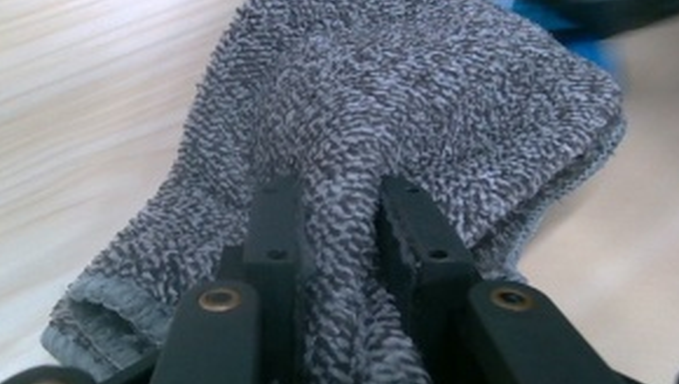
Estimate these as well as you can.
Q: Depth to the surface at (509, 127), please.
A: 10.3 cm from the camera.
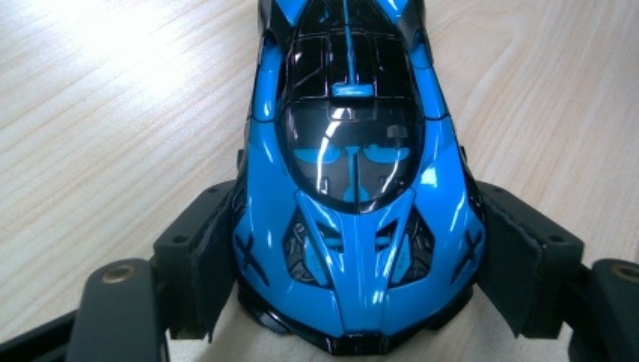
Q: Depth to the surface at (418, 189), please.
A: 8.0 cm from the camera.
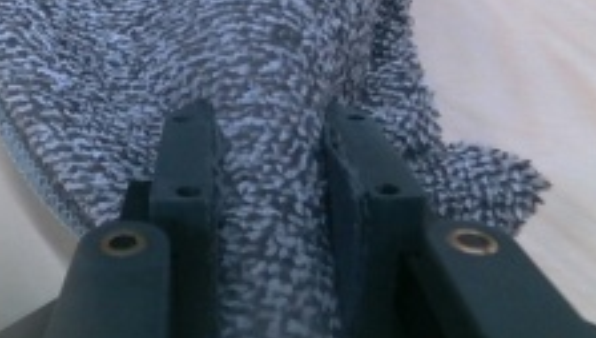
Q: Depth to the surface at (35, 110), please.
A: 8.9 cm from the camera.
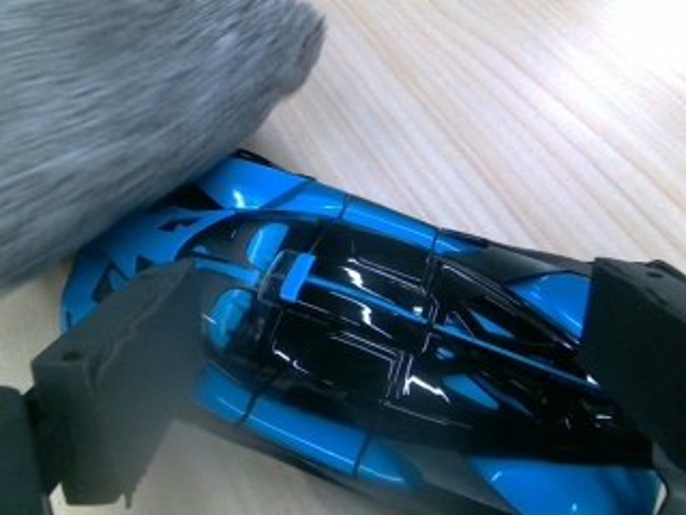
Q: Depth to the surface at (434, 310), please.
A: 10.1 cm from the camera.
